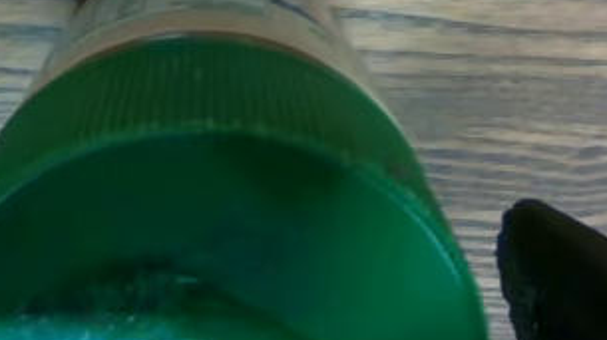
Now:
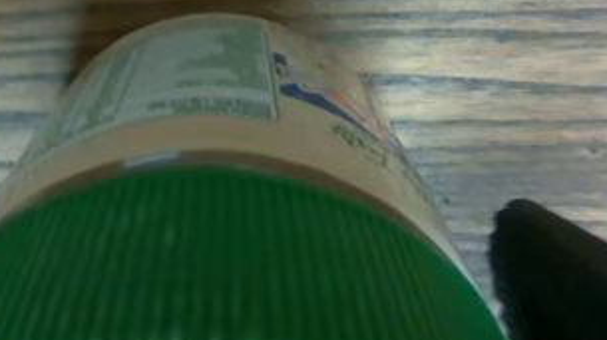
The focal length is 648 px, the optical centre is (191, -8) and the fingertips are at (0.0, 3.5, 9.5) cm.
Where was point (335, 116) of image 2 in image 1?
[310, 22]
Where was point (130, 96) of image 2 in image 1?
out of view
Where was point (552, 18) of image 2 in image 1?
out of view
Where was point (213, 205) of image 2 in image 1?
[226, 59]
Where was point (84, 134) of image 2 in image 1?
[118, 21]
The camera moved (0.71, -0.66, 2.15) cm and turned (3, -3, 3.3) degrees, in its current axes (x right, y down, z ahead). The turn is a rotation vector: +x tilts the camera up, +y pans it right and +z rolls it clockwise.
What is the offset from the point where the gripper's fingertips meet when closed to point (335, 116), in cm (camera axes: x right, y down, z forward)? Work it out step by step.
Same point in image 1: (310, 22)
Lens distortion: small
With the camera's turn undone = (310, 22) rotated by (-3, 3, -3.3) degrees = (348, 49)
Shift in y = 49 - 116 = -67 px
Pixels from centre = 49 - (-8) = 57 px
Depth = (focal length · move down - pixels from centre · move ahead) / shift = (648 · (-0.66) - 57 · 2.15) / (-67) = (-427.68 - 122.55) / (-67) = -550.23 / (-67) = 8.2 cm
Right of the camera = (x - centre x) · depth / focal length = (335 - 191) · 8.2 / 648 = 1.8 cm
Down from the camera = (y - centre y) · depth / focal length = (116 - (-8)) · 8.2 / 648 = 1.6 cm
From the fingertips = (right, down, depth) - fingertips = (1.8, 1.6, 8.2) - (0.0, 3.5, 9.5) = (1.8, -1.9, -1.3) cm
Between the fingers? no
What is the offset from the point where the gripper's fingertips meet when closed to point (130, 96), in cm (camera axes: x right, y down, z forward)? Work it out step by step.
Same point in image 1: out of view, so can't triangulate
Depth by eye ≈ 8.3 cm
Right of the camera = (x - centre x) · depth / focal length = (130 - 191) · 8.3 / 648 = -0.8 cm
Down from the camera = (y - centre y) · depth / focal length = (96 - (-8)) · 8.3 / 648 = 1.3 cm
From the fingertips = (right, down, depth) - fingertips = (-0.8, 1.3, 8.3) - (0.0, 3.5, 9.5) = (-0.8, -2.2, -1.2) cm
Between the fingers? no
